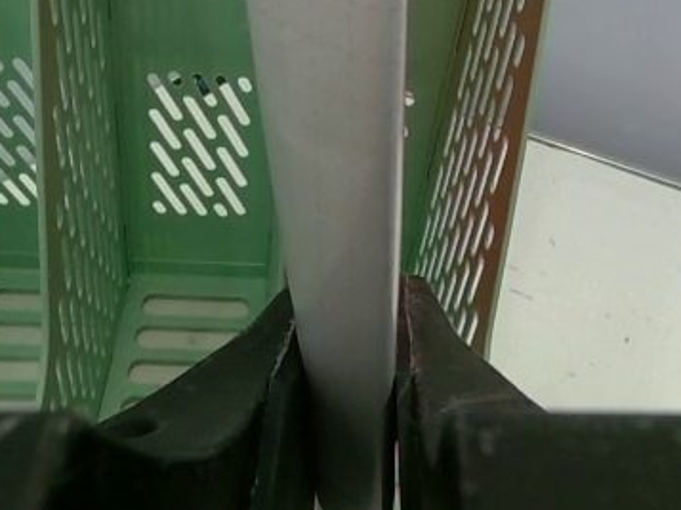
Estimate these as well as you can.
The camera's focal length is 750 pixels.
| depth order the surface at (199, 430) vs the surface at (371, 449) - farther | the surface at (371, 449) |
| camera-nearest of the surface at (374, 176) and the surface at (611, 67) | the surface at (374, 176) |
| the surface at (0, 2) depth (from camera) | 13 inches |
| depth of the surface at (344, 31) | 3 inches |
